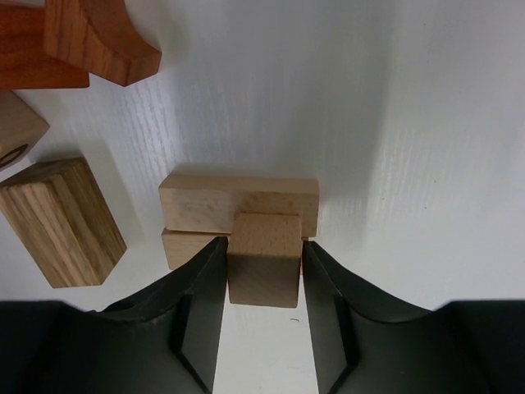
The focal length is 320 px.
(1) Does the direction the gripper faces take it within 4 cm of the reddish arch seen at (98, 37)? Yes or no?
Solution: no
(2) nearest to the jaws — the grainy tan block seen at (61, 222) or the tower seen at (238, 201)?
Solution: the tower
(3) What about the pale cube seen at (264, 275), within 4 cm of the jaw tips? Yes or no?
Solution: yes
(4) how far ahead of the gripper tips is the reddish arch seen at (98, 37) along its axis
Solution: approx. 2.9 cm
